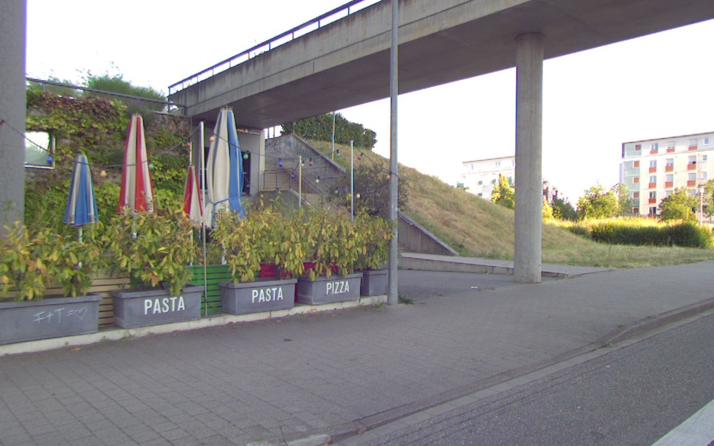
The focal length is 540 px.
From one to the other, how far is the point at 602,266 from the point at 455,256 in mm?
4676

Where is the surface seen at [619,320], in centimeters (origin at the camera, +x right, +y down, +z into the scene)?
(365, 131, 766)

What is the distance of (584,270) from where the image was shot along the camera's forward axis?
575 inches

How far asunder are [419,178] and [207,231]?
23.3 metres

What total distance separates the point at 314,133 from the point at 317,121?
2.48 ft

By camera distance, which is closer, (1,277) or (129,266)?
(1,277)

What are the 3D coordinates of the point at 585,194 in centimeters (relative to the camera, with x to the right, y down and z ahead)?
(2923, -346, 7056)

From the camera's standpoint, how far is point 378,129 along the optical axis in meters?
32.3

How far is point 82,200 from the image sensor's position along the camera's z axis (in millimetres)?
15276

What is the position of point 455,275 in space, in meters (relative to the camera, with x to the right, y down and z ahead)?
(2.53, 1.29, 14.03)

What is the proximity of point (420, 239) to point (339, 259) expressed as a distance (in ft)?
43.0

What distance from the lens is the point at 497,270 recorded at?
1504 centimetres

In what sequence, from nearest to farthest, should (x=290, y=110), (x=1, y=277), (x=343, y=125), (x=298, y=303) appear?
(x=1, y=277), (x=298, y=303), (x=290, y=110), (x=343, y=125)

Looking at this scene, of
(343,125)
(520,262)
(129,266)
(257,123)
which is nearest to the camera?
(129,266)

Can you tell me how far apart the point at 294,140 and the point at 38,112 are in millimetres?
12133

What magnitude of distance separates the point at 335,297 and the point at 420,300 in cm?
168

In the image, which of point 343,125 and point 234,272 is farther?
point 343,125

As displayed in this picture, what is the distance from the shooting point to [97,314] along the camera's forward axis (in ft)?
20.4

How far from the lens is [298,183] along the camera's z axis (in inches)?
1045

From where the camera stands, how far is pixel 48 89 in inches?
702

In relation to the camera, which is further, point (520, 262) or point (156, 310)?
point (520, 262)

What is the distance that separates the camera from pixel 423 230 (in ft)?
69.2

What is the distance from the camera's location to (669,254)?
20.7 metres
